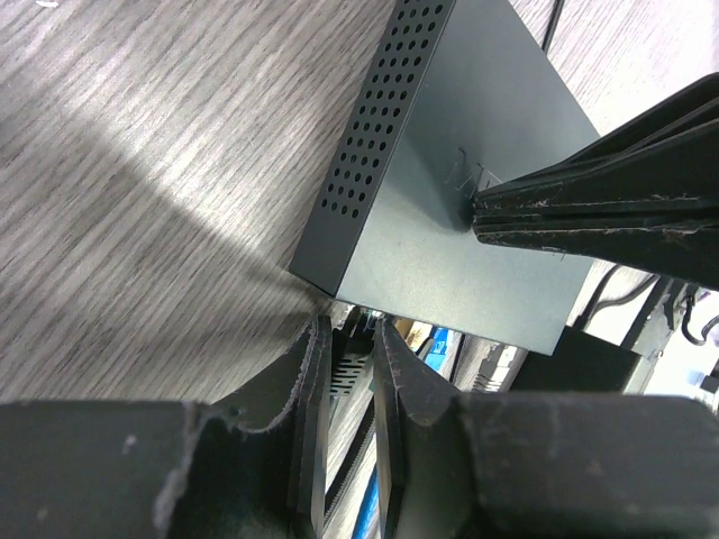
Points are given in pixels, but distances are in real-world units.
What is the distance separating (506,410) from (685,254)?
0.281 ft

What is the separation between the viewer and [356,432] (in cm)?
18.7

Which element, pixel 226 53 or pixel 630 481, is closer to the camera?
pixel 630 481

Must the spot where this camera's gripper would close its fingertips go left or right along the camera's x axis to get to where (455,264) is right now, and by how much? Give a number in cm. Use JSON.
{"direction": "right", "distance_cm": 3.6}

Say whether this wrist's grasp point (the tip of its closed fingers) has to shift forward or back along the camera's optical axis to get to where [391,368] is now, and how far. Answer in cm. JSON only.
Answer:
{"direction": "back", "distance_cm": 5.3}

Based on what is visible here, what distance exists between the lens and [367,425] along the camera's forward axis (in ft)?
0.602

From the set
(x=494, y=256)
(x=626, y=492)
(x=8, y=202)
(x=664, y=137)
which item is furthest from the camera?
(x=494, y=256)

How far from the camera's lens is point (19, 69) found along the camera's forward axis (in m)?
0.082

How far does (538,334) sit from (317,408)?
0.159 meters

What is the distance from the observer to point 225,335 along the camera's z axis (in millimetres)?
130

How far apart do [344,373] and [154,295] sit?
2.47 inches

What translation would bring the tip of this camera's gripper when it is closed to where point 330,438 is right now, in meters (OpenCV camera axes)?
(-0.009, 0.049, 0.027)

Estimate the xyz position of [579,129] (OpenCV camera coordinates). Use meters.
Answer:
(0.087, -0.057, 0.174)

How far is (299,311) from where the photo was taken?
14.6cm

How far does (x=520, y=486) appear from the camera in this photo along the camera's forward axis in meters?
0.030

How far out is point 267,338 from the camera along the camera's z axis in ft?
0.461

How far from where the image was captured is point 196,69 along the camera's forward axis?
0.102 meters

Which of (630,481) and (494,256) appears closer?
(630,481)

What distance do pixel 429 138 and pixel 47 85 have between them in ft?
0.294

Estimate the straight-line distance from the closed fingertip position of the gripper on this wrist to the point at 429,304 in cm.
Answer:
2.7

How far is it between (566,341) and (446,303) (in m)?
0.142

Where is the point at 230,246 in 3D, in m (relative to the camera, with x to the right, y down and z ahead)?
(-0.036, -0.007, 0.122)

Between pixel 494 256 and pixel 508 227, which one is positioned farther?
pixel 494 256

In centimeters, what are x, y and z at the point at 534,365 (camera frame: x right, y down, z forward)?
(10.5, 5.7, 26.6)

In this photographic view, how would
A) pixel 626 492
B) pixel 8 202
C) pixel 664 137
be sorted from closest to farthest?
1. pixel 626 492
2. pixel 8 202
3. pixel 664 137

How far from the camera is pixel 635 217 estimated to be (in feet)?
0.327

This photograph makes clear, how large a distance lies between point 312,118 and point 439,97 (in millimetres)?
36
